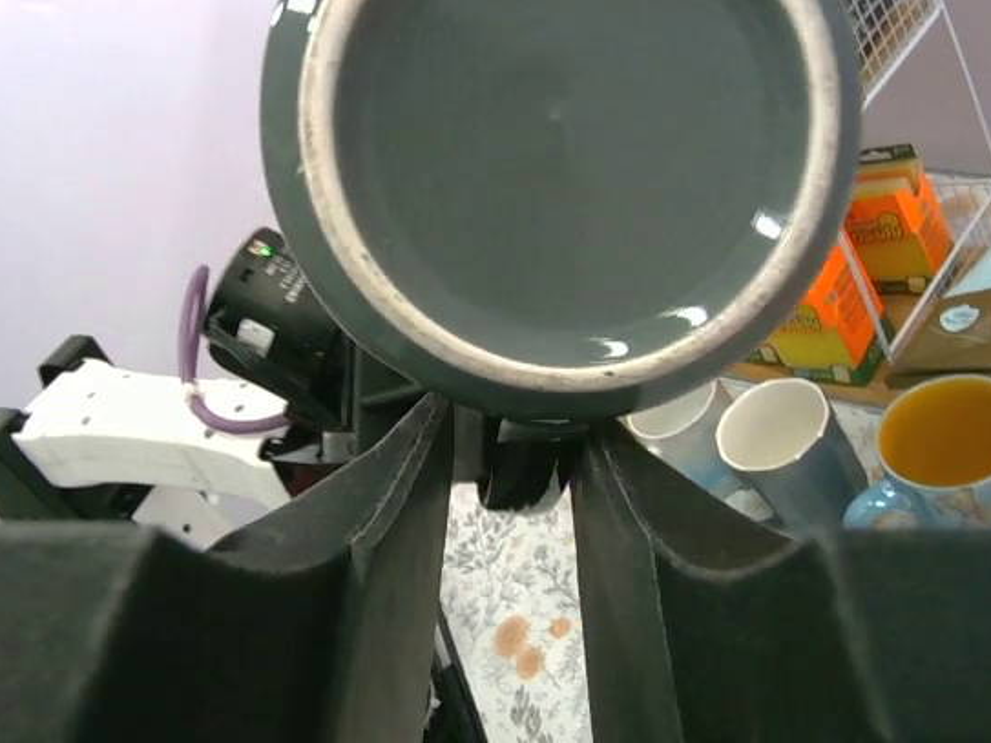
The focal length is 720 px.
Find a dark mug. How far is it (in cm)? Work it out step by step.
Location: (563, 94)
Opposite edges: (263, 143), (856, 143)
Apparent span = 856 - 263 = 593 px
Real span ~ 9.2 cm
Distance = focal length * real span / apparent span = 720 * 9.2 / 593 = 11.2 cm
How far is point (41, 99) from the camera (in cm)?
69.0
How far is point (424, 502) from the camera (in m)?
0.098
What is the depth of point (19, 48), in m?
0.675
